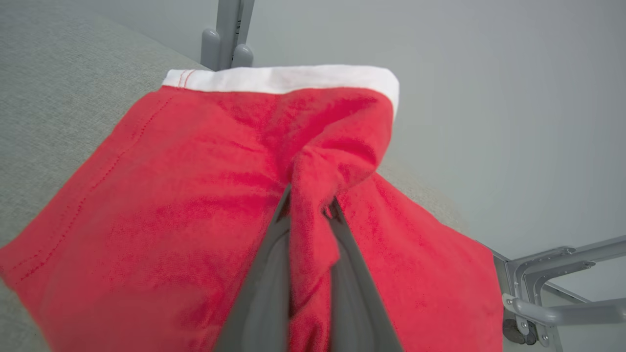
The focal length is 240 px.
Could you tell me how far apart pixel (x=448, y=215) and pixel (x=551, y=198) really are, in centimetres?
Roughly 51.9 cm in a straight line.
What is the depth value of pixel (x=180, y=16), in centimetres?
Somewhere near 45.3 cm.
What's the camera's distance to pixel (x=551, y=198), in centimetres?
Somewhere near 55.8 cm.
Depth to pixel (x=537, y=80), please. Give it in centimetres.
Around 39.1 cm.
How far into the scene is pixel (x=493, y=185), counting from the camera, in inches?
Pixel (x=493, y=185) sits about 22.8 in away.
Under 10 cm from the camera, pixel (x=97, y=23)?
no
